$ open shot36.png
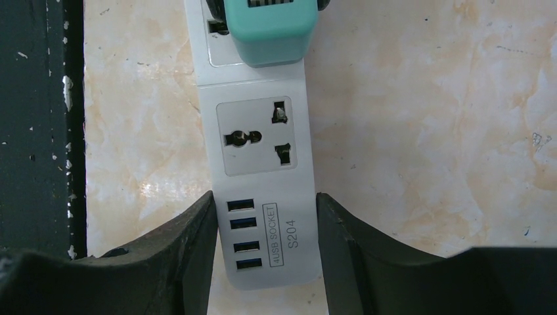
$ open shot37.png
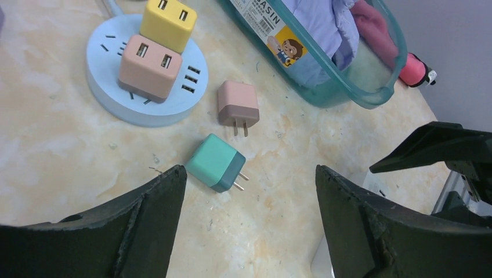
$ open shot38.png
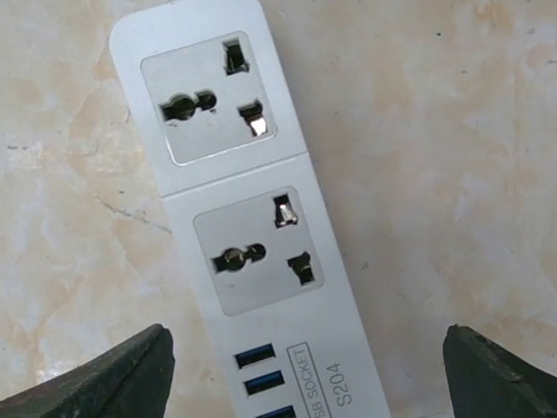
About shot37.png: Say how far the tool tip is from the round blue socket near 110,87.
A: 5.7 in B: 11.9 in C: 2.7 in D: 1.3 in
A
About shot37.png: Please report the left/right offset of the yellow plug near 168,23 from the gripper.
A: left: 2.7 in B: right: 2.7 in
A
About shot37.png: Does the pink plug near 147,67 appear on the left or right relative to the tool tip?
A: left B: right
A
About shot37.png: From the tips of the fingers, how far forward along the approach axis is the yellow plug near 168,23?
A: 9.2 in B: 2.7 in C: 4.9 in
C
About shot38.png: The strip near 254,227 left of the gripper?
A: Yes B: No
A
